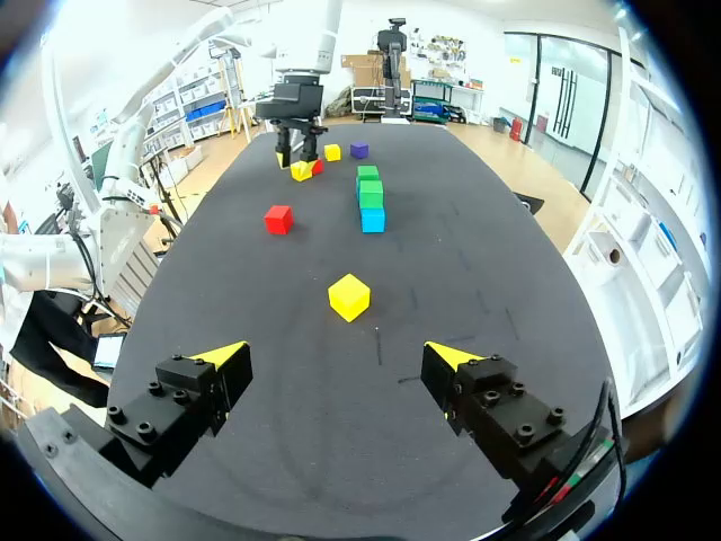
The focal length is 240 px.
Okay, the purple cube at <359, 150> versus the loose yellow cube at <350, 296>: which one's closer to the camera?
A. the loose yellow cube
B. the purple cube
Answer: A. the loose yellow cube
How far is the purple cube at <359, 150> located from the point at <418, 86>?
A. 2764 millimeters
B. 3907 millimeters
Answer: B. 3907 millimeters
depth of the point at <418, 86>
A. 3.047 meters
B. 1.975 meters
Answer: A. 3.047 meters
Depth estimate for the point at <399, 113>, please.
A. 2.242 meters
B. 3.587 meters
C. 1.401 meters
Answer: A. 2.242 meters
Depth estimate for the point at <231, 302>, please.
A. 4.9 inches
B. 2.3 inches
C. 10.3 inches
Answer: C. 10.3 inches
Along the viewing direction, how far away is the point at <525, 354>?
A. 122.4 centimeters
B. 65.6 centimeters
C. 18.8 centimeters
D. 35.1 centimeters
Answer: C. 18.8 centimeters
